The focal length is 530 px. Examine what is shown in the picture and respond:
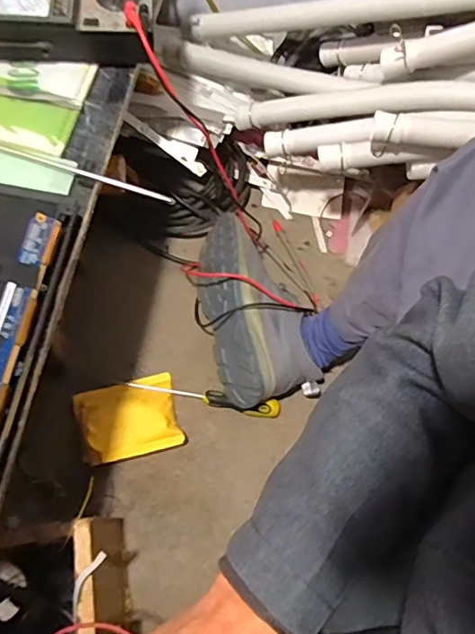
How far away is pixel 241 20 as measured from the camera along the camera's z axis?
70.3 cm

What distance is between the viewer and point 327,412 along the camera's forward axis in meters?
0.357

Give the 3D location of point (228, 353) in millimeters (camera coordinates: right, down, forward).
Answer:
(-11, 46, 682)

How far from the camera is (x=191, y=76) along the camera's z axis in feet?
2.463

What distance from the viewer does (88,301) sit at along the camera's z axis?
0.736 meters

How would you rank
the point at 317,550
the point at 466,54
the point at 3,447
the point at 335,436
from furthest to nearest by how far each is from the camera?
the point at 466,54, the point at 3,447, the point at 335,436, the point at 317,550

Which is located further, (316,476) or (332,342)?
(332,342)

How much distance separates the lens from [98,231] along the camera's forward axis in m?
0.752

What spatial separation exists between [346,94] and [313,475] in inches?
20.13

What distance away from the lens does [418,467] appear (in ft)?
1.055

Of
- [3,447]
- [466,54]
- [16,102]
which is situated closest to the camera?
[3,447]

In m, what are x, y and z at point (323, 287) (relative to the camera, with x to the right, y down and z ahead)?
(0.127, -0.045, 0.791)

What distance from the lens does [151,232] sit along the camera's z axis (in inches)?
30.80

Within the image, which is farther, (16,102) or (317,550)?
(16,102)

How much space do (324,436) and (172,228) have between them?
0.516 meters

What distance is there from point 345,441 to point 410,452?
0.037 m

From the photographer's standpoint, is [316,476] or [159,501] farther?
[159,501]

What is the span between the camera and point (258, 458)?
0.688m

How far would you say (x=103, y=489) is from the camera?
0.667 meters

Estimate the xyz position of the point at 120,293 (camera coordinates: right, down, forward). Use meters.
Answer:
(-0.169, -0.034, 0.759)

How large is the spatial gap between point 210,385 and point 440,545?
0.452 metres

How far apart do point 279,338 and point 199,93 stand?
369 mm

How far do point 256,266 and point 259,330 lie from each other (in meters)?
0.097
